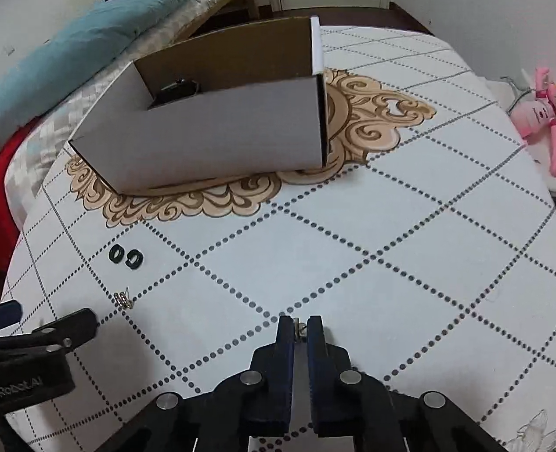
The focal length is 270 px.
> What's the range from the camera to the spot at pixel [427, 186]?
15.9 cm
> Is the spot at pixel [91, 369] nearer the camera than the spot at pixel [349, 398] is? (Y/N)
N
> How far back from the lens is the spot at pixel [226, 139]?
15.8 cm
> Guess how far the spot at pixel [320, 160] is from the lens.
17.2 cm
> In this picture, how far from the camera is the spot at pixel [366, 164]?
17.6 cm
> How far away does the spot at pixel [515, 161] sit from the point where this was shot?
15.8 cm
